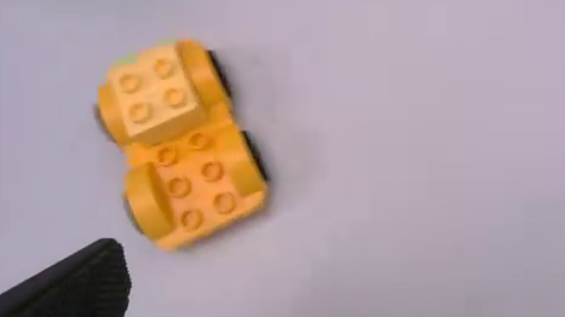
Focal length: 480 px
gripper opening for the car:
54 millimeters
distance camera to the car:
220 millimeters
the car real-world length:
88 millimeters
